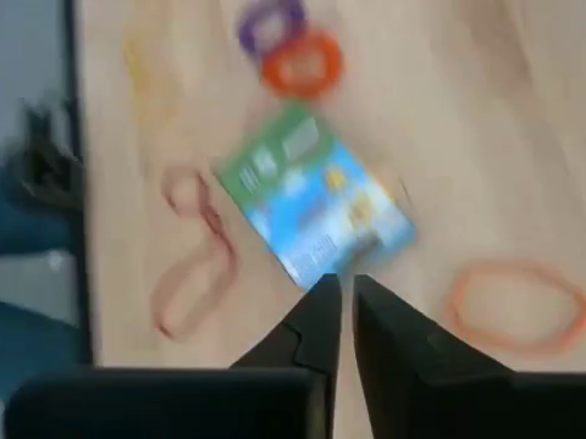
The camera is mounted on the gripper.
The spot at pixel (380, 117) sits 25.2 centimeters from the camera.
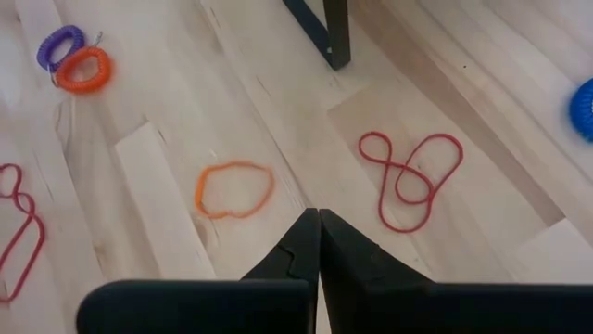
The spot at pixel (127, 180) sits 26.5 centimeters from the camera.
